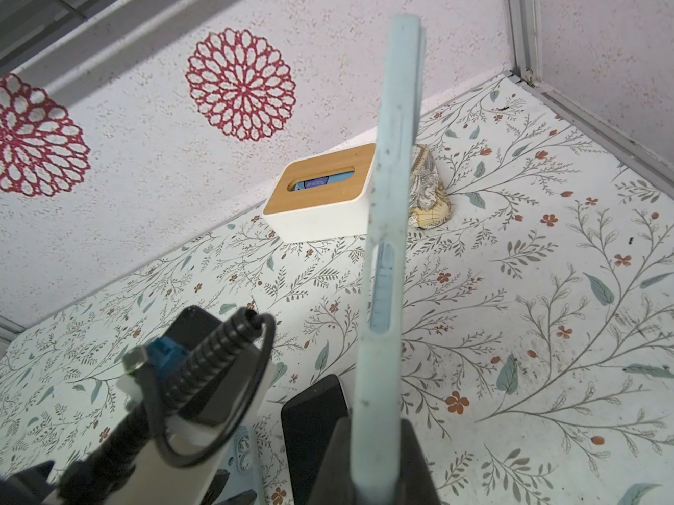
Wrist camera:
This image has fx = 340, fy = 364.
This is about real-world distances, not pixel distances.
The distance of the point at (x=64, y=76) from the point at (x=580, y=69) is about 77.5cm.
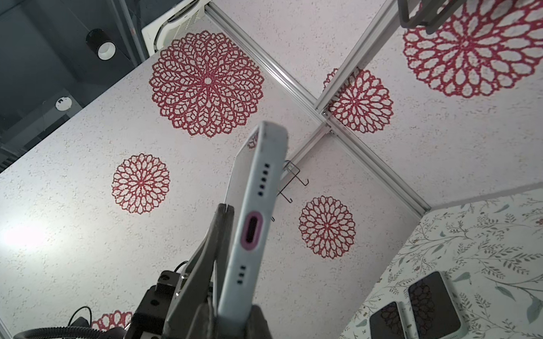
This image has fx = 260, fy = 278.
The distance of the point at (x=453, y=311) from the point at (x=325, y=189) is about 42.1cm.
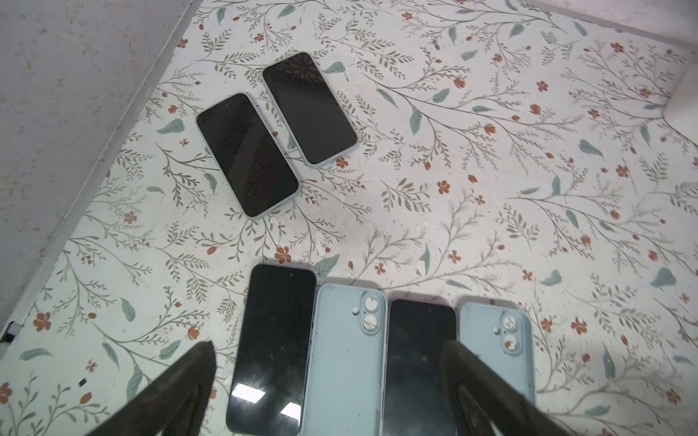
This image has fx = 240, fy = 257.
The distance of the point at (x=449, y=413) from the point at (x=320, y=137) is about 30.6cm.
